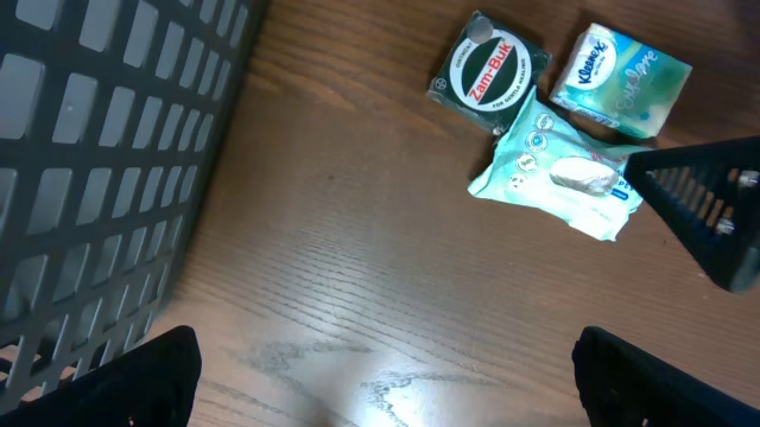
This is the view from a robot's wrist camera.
Query: Please provide the x, y, z coordinates, in centimetres, of the green-and-white tissue pack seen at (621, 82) in a frame centered at the closed fingertips of the gripper and aligned with the camera (x right, y down, z forward).
Result: (16.1, -12.3, 16.2)
Query: How would the fingertips need to move, in centimetres along the camera axes x right, y down, z forward, to reach the teal wipes packet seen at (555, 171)? Give x, y, z.
Result: (12.2, -6.4, 17.6)
